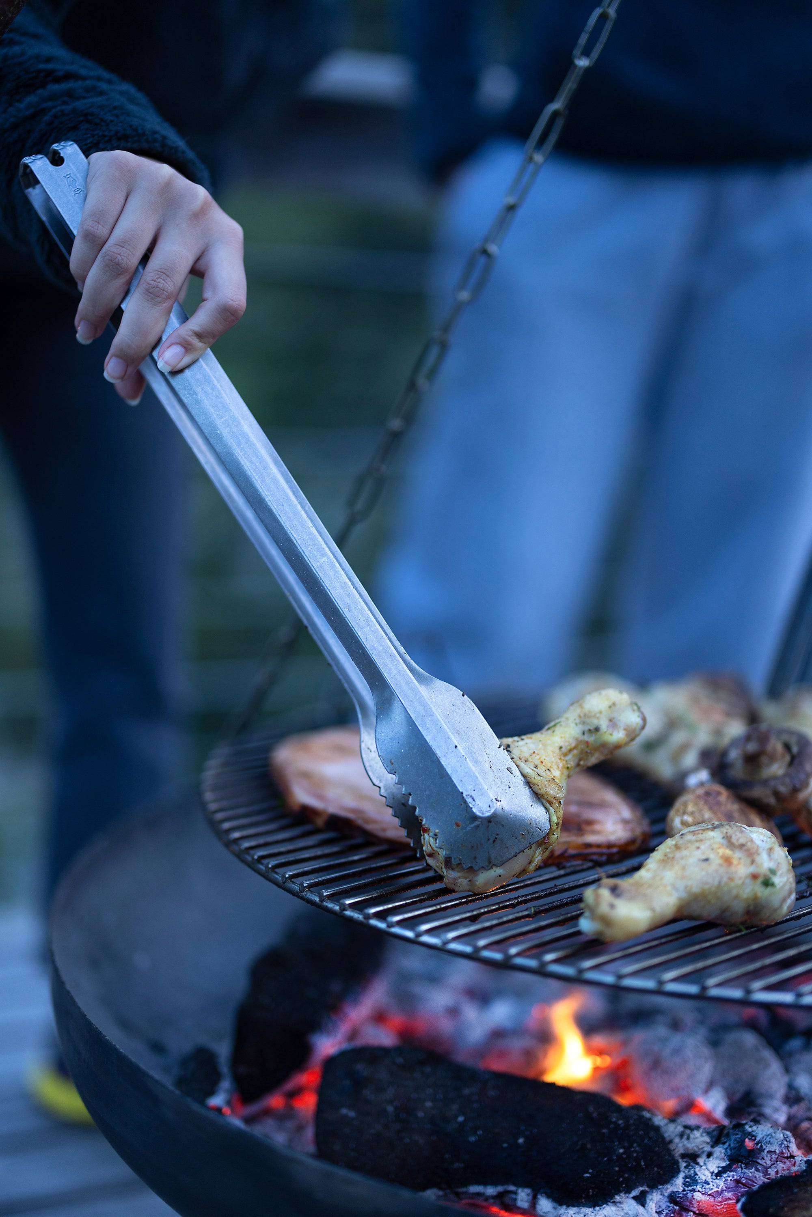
Which item takes up more length in the real world, the metal tongs at (333, 600) or the burning charcoal at (481, 1128)?
The metal tongs.
hey which is further back, the burning charcoal at (481, 1128) or the metal tongs at (333, 600)
The burning charcoal.
